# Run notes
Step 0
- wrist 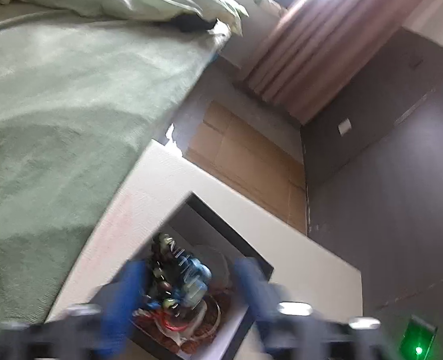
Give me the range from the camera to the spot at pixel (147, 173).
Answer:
10.3 inches.
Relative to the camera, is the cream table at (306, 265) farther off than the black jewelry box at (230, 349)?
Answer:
Yes.
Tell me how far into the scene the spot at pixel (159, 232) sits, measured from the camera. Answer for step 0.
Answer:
7.2 inches.
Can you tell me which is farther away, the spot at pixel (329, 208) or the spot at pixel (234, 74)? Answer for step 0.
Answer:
The spot at pixel (234, 74).
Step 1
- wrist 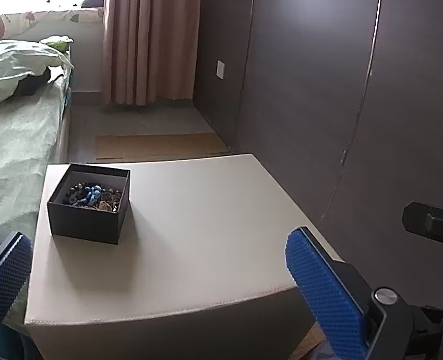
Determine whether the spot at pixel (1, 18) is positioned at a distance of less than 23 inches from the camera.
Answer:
No.
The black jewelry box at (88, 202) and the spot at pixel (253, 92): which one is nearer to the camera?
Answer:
The black jewelry box at (88, 202).
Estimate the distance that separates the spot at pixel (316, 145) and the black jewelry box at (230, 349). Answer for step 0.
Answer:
59.9 inches.
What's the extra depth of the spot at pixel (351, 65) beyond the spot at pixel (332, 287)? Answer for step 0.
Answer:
39.4 inches.
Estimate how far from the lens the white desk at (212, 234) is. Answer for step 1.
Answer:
19.5 inches.
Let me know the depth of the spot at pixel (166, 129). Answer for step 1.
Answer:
71.6 inches.
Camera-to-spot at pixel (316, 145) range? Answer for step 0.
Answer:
59.1 inches.
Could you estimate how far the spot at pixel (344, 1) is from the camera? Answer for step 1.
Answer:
31.6 inches.
